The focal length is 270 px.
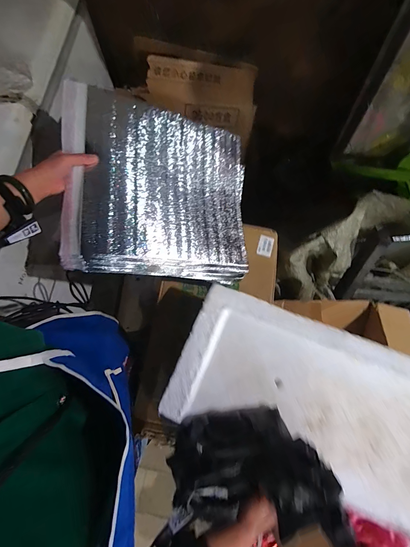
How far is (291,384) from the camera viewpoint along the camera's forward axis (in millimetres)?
540

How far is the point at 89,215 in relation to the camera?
550 millimetres

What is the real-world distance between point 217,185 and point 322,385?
1.726 ft

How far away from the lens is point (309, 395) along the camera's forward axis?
529mm

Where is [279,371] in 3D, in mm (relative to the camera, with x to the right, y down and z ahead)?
(152, 199, 554)

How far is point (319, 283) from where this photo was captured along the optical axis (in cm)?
87.9

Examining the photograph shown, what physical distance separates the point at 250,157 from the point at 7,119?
1.046m

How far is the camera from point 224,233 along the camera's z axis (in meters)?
0.696

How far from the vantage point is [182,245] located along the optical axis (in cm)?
62.1

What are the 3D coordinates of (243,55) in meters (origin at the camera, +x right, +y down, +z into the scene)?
(0.162, -0.914, 1.143)

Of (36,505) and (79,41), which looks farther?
(79,41)

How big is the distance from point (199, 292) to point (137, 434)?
0.375m

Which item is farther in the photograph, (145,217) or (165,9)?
(165,9)

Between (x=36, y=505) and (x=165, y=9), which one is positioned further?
(x=165, y=9)

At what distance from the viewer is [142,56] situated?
45.22 inches

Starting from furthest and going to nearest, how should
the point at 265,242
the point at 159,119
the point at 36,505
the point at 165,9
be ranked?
1. the point at 165,9
2. the point at 265,242
3. the point at 159,119
4. the point at 36,505

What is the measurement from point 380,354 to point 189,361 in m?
0.384

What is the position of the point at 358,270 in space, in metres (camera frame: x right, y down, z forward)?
(0.461, -0.010, 0.814)

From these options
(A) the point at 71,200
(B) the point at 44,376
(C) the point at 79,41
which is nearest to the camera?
(B) the point at 44,376

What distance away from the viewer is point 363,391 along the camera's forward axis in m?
0.524

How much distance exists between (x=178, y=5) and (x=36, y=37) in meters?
0.561

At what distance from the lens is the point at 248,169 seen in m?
1.416

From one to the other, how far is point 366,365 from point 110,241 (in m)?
0.568
